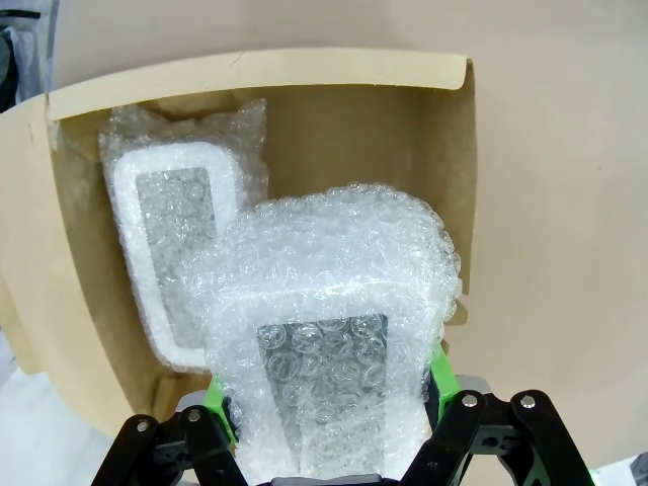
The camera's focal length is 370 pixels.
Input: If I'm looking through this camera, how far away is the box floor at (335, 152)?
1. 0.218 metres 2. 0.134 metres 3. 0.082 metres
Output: 1
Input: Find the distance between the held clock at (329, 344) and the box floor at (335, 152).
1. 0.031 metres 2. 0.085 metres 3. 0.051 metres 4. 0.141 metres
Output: 4
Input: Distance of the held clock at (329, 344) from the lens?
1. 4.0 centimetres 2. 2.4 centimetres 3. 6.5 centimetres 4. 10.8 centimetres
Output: 4
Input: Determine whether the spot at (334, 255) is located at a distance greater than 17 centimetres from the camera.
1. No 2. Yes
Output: 1
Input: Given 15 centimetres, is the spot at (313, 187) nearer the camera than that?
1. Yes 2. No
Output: 2
